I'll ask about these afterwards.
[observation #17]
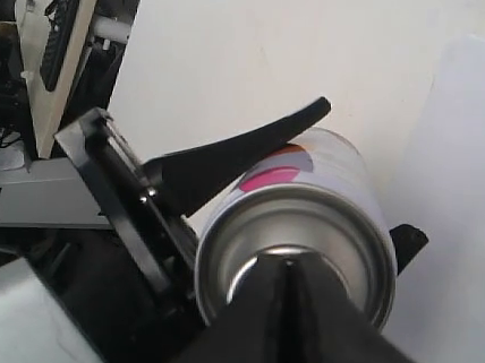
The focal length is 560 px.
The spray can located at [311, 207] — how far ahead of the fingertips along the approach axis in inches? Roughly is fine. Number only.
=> 1
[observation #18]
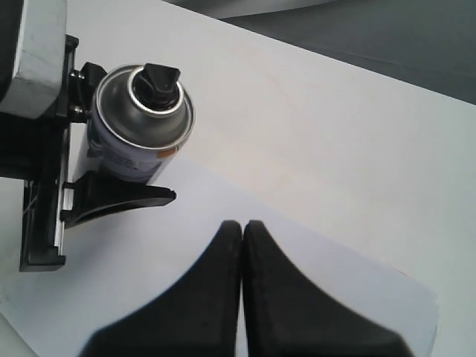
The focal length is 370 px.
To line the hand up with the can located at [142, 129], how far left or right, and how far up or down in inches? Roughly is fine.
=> left 2 / up 1
